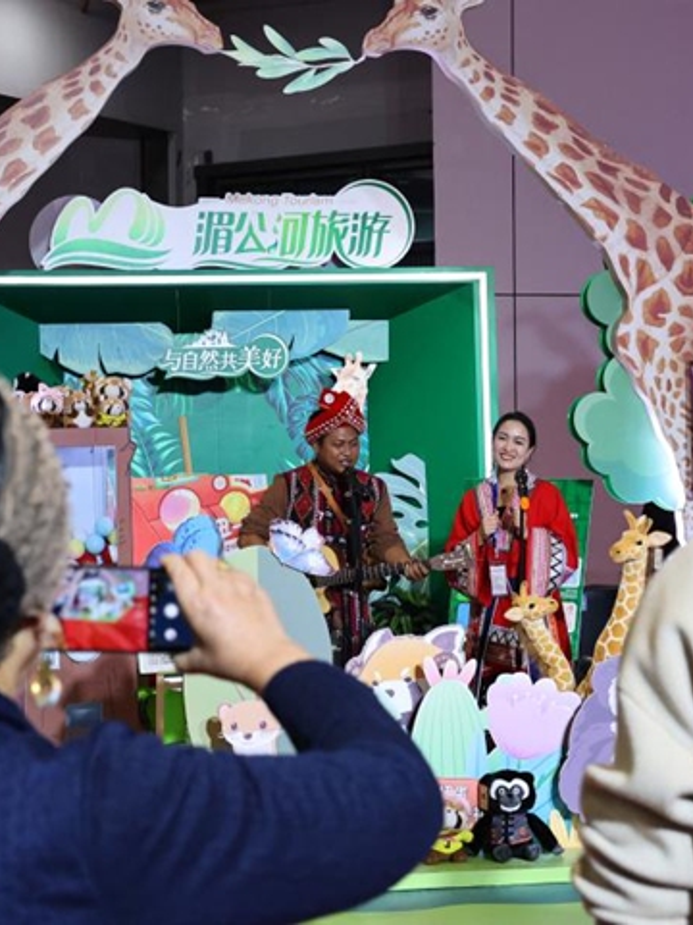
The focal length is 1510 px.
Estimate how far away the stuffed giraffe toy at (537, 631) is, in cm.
480.9
